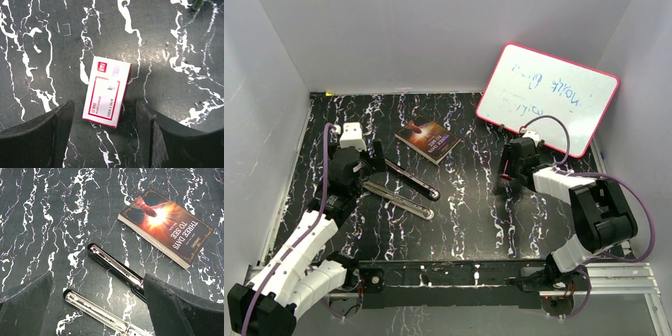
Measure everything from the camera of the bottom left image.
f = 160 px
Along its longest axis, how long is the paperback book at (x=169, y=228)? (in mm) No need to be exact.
205 mm
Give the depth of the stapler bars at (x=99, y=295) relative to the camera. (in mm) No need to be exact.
342 mm
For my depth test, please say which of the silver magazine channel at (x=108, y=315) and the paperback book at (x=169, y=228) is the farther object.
The paperback book
